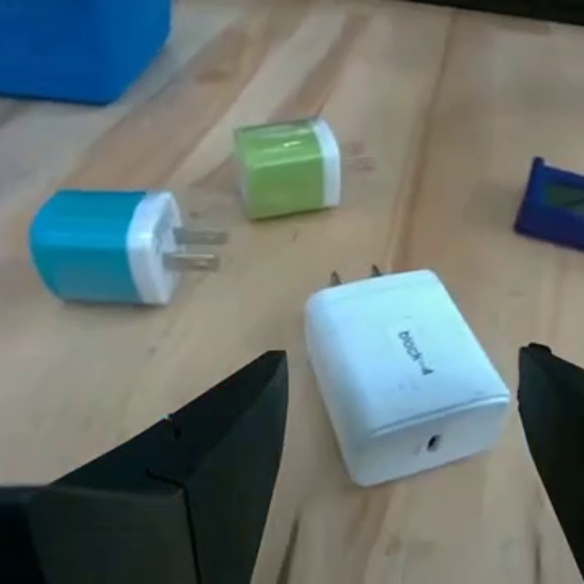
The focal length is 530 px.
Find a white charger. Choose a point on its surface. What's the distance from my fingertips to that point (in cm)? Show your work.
Where the fingertips would meet: at (415, 379), depth ≈ 10.9 cm
White charger: at (416, 391), depth ≈ 11.7 cm
Ahead = object depth − fingertip depth = 11.7 − 10.9 = 0.8 cm
Right of the fingertips ≈ 0.1 cm
Down from the fingertips ≈ 0.4 cm
Total distance = √(ahead² + right² + down²) = √(0.8² + 0.1² + 0.4²) = 0.9 cm
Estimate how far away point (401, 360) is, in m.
0.122
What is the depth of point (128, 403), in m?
0.141
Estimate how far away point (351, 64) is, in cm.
31.1
